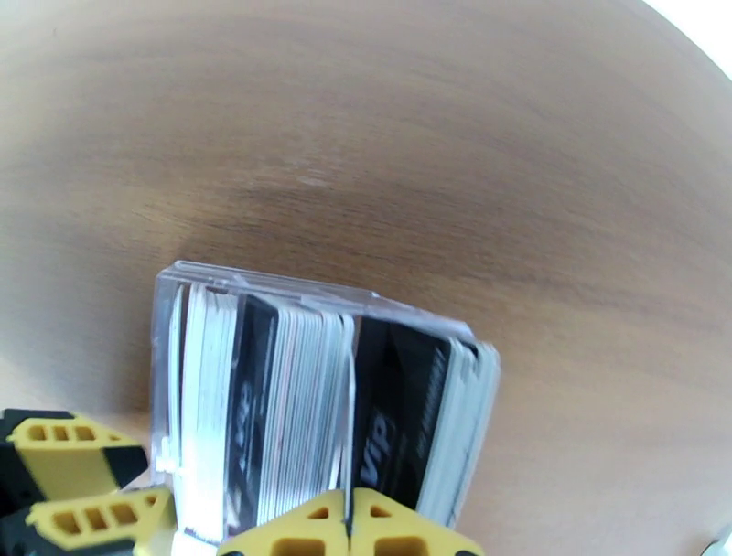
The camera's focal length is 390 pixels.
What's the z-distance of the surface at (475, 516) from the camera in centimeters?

About 17.8 cm.

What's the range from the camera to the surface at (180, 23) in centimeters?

About 14.9 cm.

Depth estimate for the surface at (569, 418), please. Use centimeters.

About 17.3 cm.

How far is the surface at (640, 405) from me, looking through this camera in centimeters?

About 17.4 cm.

